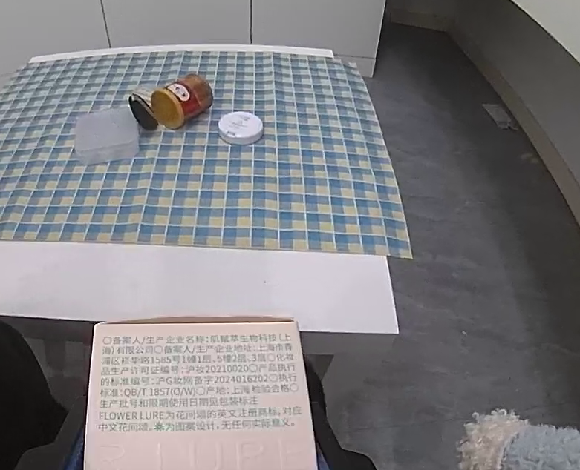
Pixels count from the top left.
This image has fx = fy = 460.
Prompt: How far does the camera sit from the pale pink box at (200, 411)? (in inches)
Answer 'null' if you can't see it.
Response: 4

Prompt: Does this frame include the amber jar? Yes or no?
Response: yes

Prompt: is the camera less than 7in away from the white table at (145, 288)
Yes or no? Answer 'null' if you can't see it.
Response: no

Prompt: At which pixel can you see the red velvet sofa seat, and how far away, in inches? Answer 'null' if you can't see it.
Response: null

